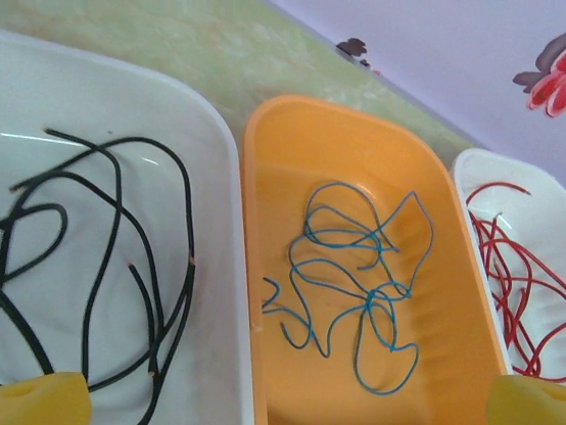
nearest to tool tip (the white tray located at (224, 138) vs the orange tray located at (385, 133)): the white tray
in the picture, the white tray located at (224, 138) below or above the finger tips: above
